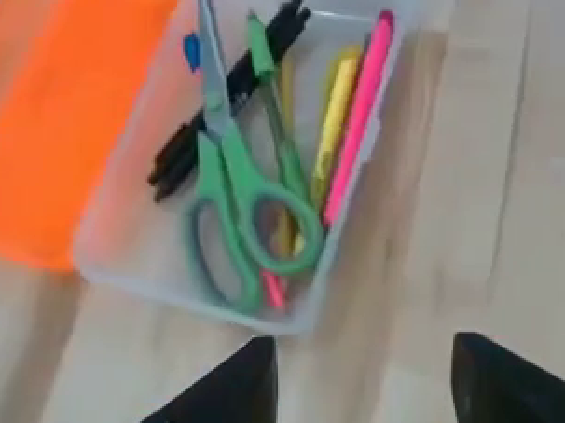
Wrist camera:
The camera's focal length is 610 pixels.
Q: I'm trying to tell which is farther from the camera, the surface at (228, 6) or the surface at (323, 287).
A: The surface at (228, 6).
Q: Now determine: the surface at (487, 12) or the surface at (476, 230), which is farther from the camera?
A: The surface at (487, 12).
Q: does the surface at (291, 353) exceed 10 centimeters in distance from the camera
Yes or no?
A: Yes.
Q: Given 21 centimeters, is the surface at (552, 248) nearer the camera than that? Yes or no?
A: No.
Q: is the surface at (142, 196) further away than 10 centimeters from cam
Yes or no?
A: Yes.
